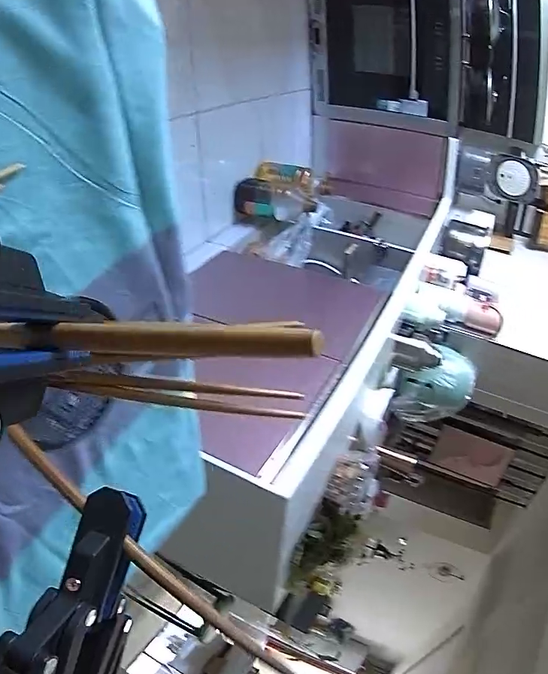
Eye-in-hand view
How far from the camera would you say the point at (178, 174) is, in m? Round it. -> 1.5
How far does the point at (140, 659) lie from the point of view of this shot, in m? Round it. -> 3.2
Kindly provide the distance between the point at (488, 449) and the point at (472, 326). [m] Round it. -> 2.3
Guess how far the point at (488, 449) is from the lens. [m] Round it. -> 3.6
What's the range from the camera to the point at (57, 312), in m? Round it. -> 0.1
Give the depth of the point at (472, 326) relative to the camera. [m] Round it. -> 1.8
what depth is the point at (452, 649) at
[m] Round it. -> 3.8
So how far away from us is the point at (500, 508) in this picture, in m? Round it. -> 3.8
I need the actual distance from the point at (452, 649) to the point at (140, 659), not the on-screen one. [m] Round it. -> 3.1
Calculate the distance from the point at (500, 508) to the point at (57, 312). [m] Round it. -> 4.6
